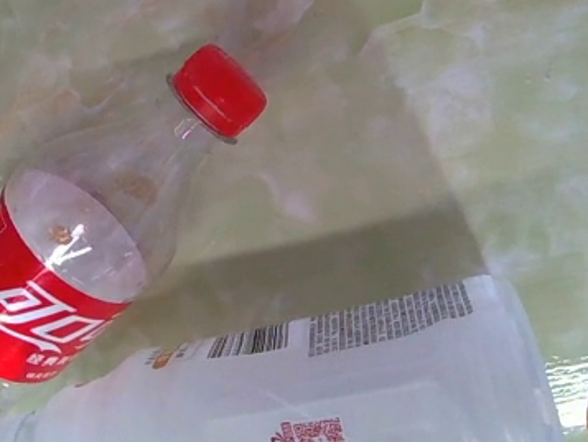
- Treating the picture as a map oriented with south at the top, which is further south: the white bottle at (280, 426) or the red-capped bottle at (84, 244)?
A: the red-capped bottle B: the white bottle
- A
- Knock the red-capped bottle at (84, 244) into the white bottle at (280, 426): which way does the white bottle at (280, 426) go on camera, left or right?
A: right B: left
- A
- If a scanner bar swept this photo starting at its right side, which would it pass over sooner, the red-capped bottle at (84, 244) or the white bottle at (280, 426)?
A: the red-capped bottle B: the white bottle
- B
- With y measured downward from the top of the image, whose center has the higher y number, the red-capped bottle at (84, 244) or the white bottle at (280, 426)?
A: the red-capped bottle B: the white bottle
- B
